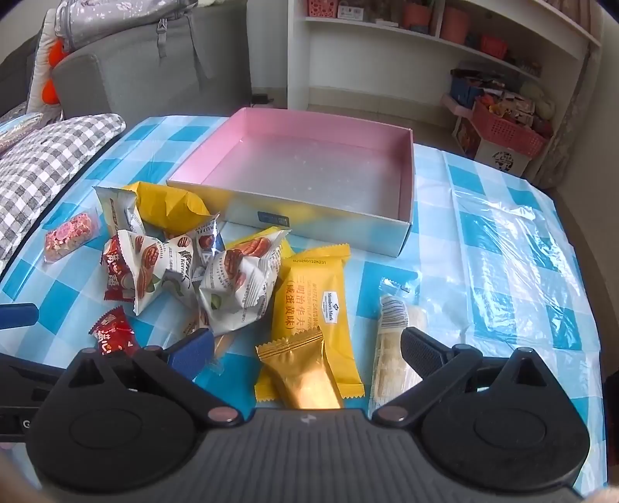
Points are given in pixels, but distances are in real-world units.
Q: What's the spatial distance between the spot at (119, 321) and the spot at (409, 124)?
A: about 134.8 cm
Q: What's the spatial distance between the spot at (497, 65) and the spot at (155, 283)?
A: about 141.5 cm
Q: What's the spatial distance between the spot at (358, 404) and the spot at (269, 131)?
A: about 39.0 cm
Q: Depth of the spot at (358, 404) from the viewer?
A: about 19.3 cm
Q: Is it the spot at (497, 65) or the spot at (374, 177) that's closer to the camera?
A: the spot at (374, 177)
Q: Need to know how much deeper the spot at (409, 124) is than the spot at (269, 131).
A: about 75.6 cm
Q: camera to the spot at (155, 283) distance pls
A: about 20.5 cm
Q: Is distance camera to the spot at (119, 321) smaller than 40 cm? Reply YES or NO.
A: YES
